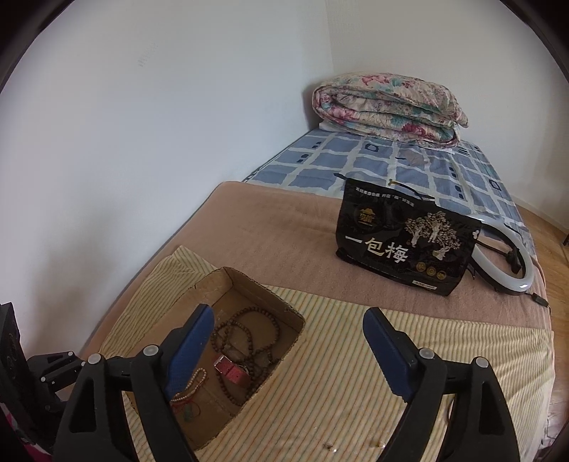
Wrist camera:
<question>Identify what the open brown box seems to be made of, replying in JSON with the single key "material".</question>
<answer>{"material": "cardboard"}</answer>
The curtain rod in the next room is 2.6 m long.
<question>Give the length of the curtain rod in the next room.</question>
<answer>2.6 m</answer>
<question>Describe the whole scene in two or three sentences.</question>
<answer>A bed stands against a plain white wall, covered with striped, plain and blue patterned fabrics, with folded floral bedding at the far end. An open brown box holding beaded strings sits on the left, and a black bag with Chinese characters and a white ring-shaped device are further back. Dark gripper parts reach into view from the bottom and left edges.</answer>
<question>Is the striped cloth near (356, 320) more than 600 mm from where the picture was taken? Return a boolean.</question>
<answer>false</answer>
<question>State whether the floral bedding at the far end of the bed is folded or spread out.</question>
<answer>Folded up</answer>
